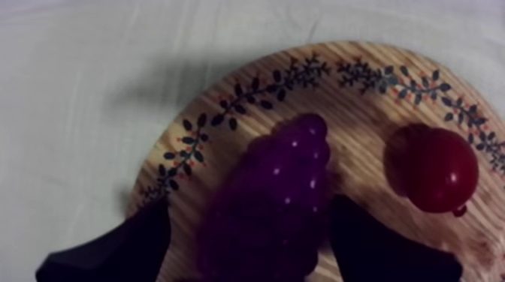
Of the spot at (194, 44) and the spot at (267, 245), the spot at (194, 44) is lower.
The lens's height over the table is 0.180 m.
